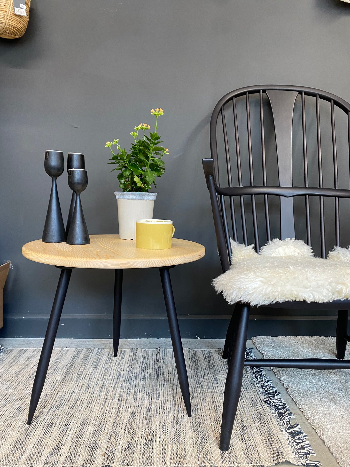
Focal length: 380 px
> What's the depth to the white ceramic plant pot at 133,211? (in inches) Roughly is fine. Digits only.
46
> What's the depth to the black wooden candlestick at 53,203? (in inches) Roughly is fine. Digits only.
44
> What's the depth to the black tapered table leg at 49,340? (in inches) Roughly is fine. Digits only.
40
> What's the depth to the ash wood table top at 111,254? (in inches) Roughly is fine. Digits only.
38
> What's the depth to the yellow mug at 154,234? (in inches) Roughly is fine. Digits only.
41
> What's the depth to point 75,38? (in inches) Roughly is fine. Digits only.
59
